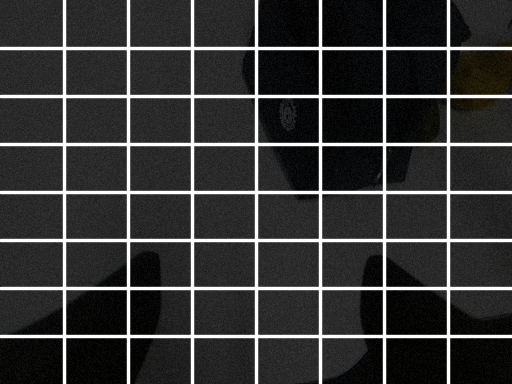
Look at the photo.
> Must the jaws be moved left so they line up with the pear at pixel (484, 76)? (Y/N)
N
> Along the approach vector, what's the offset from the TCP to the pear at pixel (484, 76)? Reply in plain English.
In the pointing direction, the distance still to close between the jaws and the pear at pixel (484, 76) is 19.0 centimeters.
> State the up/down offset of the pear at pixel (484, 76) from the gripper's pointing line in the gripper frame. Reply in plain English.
The TCP, moving up or down in the tool frame to center on the pear at pixel (484, 76), needs to go 3.9 centimeters up.
